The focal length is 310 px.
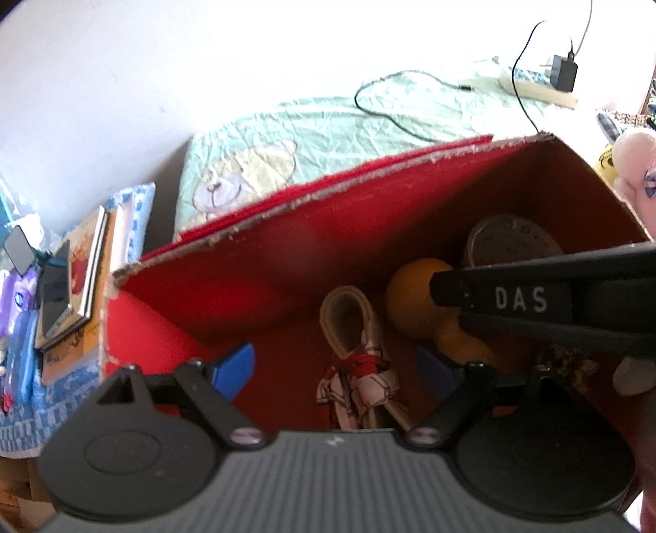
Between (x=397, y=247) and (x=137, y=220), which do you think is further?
(x=137, y=220)

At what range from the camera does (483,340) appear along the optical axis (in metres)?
0.20

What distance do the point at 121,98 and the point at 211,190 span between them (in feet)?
0.91

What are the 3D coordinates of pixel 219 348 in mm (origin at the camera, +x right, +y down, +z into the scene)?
(-98, 64, 234)

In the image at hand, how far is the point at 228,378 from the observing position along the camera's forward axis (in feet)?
0.36

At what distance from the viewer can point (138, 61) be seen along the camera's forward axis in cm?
32.2

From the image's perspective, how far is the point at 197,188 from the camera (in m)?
0.38

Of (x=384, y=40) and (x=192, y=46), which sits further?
(x=384, y=40)

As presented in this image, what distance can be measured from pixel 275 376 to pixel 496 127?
42.3 cm

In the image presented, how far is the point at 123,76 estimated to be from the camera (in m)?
0.33

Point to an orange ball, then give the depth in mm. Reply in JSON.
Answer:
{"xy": [412, 298], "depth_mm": 188}

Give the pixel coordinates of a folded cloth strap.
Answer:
(354,348)

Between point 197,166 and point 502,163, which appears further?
point 197,166

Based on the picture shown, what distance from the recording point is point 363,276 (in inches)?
8.40

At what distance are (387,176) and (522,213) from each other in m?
0.14

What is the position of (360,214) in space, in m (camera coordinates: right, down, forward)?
(0.012, -0.031, 0.162)

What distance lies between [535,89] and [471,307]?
0.54m

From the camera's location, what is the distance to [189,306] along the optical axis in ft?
0.58

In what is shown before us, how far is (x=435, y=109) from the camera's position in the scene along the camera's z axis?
399 millimetres

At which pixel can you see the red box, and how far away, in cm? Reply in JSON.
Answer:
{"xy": [253, 262], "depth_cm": 16.5}
